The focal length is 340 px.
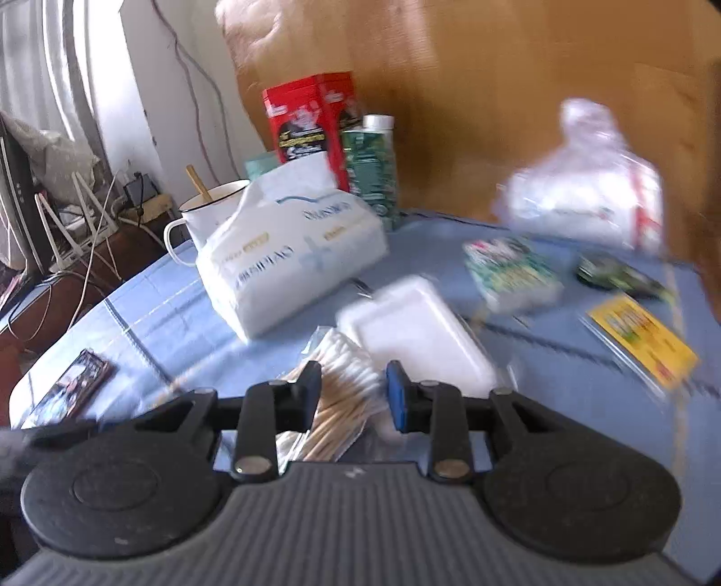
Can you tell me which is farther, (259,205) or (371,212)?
(371,212)

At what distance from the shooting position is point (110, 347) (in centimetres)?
27.3

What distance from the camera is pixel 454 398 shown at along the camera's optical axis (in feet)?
0.276

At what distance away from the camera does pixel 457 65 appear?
31.6cm

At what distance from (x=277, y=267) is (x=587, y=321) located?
22.6 cm

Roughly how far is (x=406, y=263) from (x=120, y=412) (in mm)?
273

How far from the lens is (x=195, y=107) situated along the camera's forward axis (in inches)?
21.71

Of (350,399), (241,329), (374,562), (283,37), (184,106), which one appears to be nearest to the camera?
(374,562)

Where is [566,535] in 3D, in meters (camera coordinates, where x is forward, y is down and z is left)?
(0.033, 0.038, -0.032)

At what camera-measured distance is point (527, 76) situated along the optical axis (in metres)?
0.279

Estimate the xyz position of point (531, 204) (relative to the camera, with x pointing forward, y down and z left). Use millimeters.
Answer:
(277, -78, -166)

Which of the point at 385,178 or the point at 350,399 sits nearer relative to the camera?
the point at 350,399

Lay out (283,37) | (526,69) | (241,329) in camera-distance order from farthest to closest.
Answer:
(283,37) > (526,69) > (241,329)

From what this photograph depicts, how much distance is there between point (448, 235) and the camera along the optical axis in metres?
0.327

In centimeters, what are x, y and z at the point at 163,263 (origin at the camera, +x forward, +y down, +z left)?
(41.6, -3.5, 27.0)

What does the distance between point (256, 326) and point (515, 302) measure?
188 mm

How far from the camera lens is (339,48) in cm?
37.2

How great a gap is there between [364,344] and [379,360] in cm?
1.7

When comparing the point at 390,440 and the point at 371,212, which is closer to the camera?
the point at 390,440

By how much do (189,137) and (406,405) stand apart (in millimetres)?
680

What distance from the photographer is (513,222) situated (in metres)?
0.300

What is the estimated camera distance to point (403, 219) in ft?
1.246

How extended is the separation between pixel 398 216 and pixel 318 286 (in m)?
0.159
